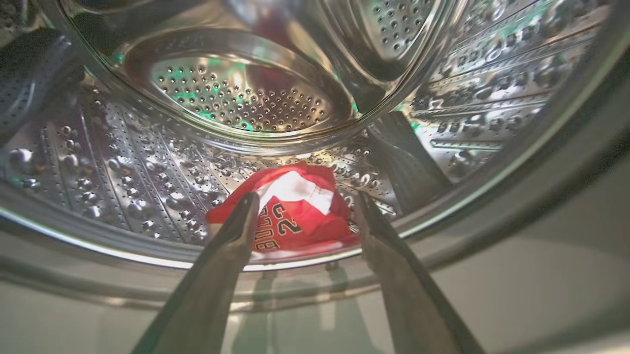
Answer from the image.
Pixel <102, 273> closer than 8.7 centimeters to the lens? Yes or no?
No.
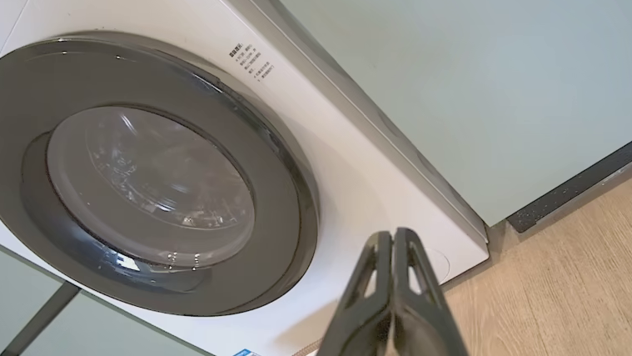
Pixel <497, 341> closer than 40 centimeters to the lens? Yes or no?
No.
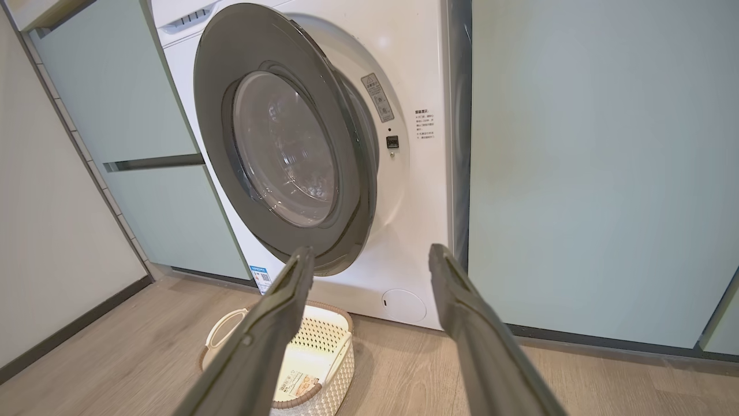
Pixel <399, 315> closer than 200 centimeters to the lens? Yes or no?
Yes.
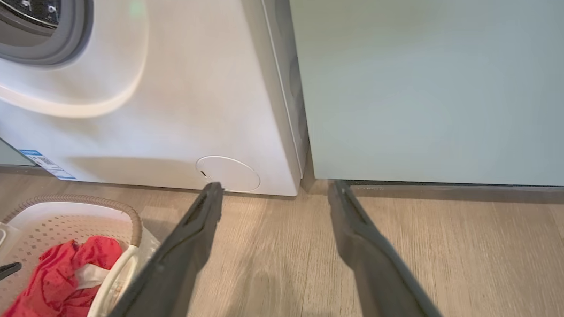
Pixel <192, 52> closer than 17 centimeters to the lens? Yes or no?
No.
